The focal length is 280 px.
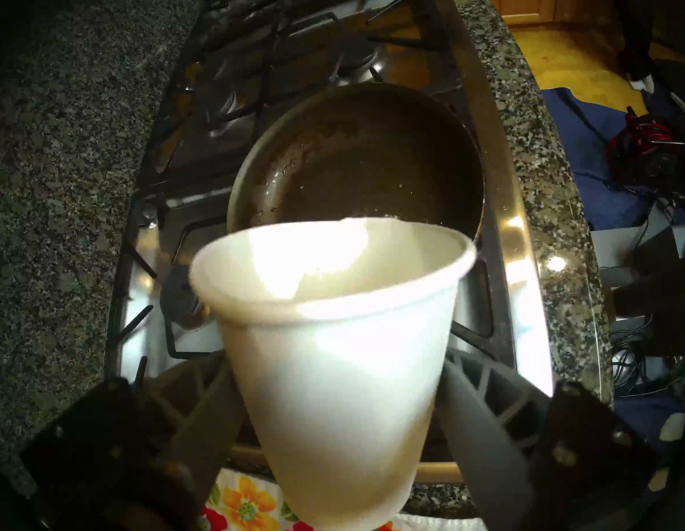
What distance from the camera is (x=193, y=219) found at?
1.106 feet

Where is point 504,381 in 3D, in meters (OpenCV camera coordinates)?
(0.046, 0.033, 0.074)

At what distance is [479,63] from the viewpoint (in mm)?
278

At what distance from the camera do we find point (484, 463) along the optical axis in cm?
6.2

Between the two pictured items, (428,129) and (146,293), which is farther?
(146,293)

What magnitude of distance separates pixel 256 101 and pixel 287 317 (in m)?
0.387

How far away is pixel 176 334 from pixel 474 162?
335 millimetres

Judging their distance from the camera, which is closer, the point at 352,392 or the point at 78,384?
the point at 352,392

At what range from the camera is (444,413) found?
0.285 ft

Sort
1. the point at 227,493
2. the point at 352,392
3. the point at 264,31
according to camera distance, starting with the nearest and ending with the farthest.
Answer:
the point at 352,392, the point at 227,493, the point at 264,31

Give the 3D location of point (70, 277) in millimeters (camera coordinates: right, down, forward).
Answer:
(-397, 17, 341)

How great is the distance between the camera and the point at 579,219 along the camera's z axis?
0.215m

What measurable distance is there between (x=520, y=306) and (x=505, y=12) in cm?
172.4

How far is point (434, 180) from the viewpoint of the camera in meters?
0.215

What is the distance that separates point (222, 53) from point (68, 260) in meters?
0.423

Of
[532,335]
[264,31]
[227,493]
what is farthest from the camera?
[264,31]

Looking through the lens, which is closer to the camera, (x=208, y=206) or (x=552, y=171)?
(x=552, y=171)

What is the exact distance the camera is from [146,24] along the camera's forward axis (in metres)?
0.454

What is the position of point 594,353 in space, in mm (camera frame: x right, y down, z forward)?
(194, 68, 184)

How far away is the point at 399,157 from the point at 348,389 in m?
0.215

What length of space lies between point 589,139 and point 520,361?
1.298m

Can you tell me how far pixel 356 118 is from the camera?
0.245 m

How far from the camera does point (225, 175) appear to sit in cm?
33.0
